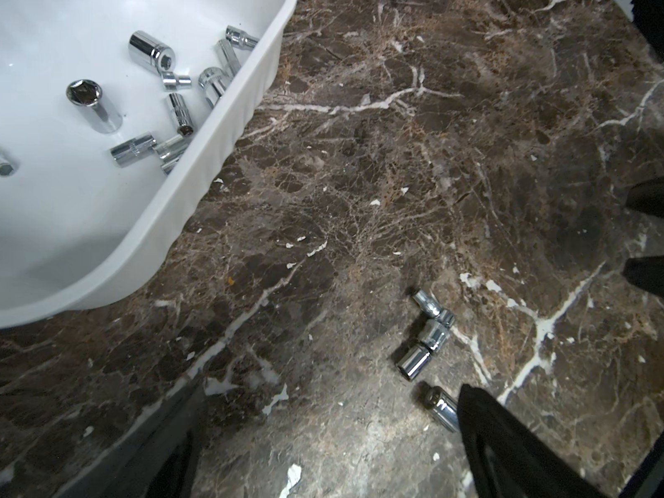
Along the tool's up/down axis, how far is the white storage box at column 62, row 234 from the gripper's pointing line? Round it. Answer: Up 2 cm
How far must the fingertips go to be at the chrome socket at column 84, row 92? Round it. Answer: About 21 cm
is the white storage box at column 62, row 234 on the gripper's right side Answer: No
